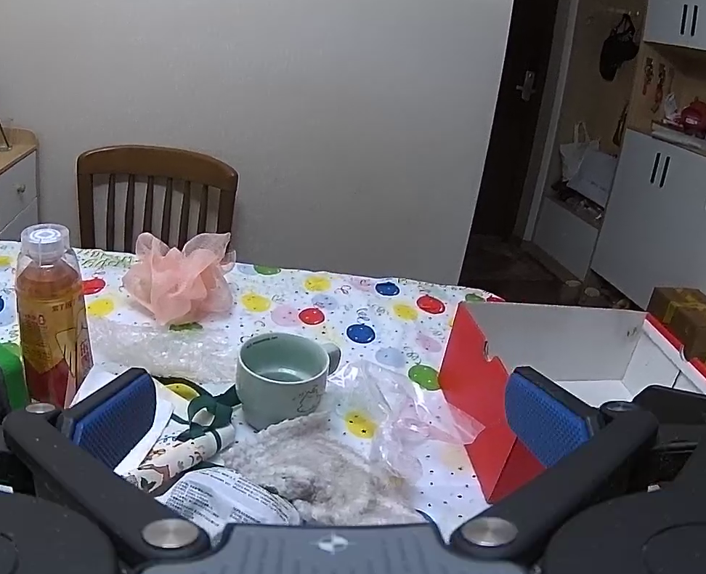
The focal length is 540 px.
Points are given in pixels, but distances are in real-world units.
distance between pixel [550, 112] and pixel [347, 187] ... 210 centimeters.
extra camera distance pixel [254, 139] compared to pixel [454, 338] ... 79 centimeters.
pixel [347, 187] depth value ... 150 centimeters.
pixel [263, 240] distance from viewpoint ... 152 centimeters.
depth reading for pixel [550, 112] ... 303 centimeters.
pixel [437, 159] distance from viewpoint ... 152 centimeters.
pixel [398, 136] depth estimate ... 146 centimeters.
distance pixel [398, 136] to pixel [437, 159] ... 14 centimeters.
